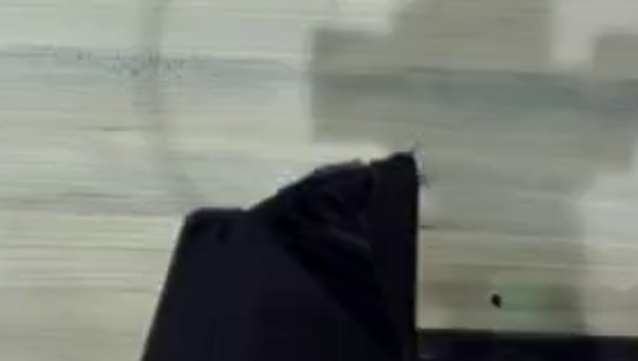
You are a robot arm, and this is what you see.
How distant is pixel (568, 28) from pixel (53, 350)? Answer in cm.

34.4

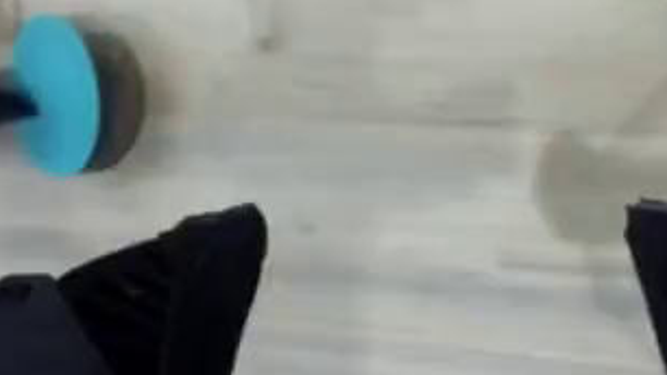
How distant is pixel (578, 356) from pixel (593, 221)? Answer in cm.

8.7

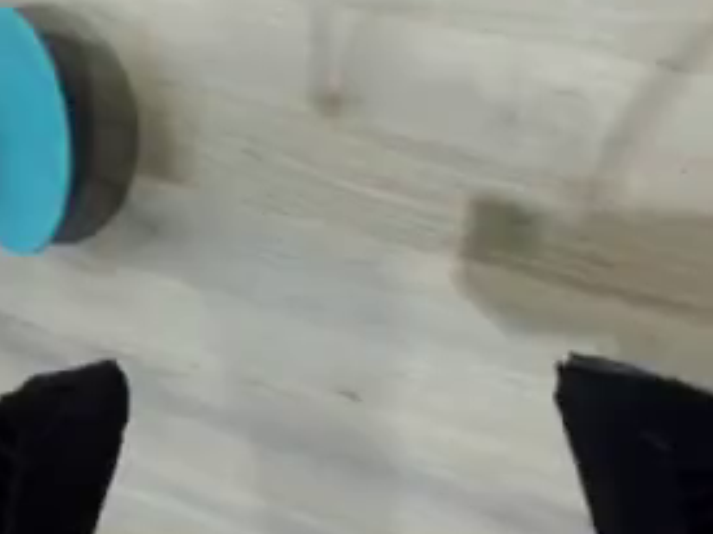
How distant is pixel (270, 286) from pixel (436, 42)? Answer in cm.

13.1

